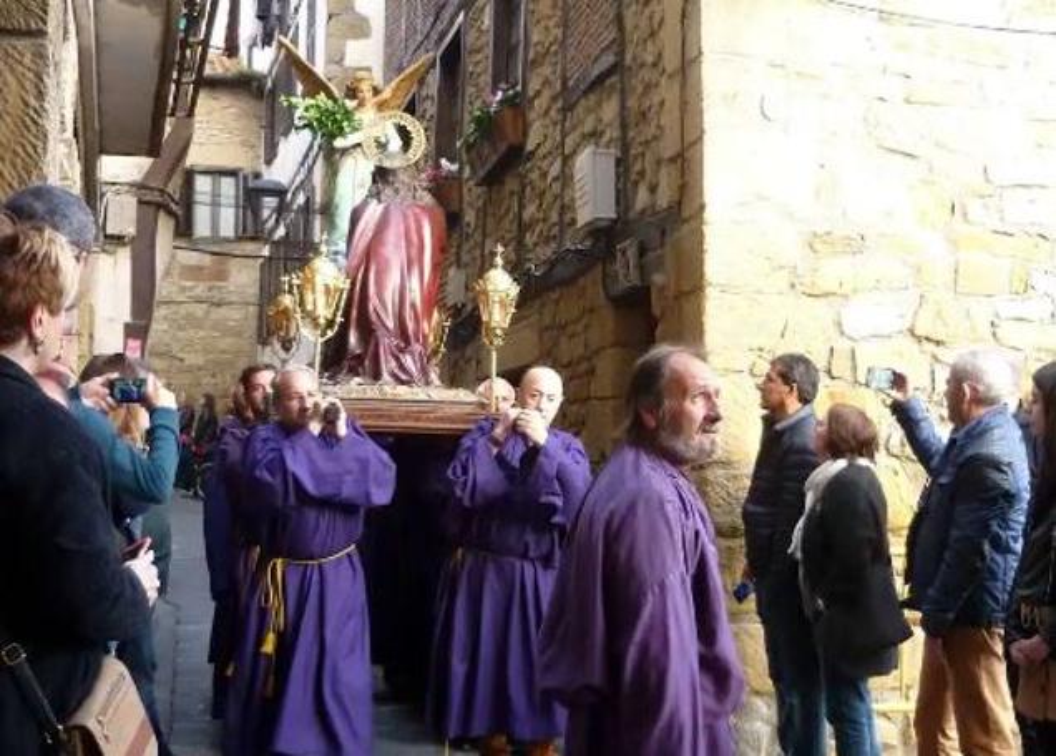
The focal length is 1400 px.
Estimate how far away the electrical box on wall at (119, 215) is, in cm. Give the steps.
Endpoints: (119, 191), (119, 239)
Physical size ≈ 38.1 cm
Size in the image = 239 - 191 = 48 px
Distance from the camera = focal length × physical size / size in the image = 1400 × 38.1 / 48 = 1111.2 cm
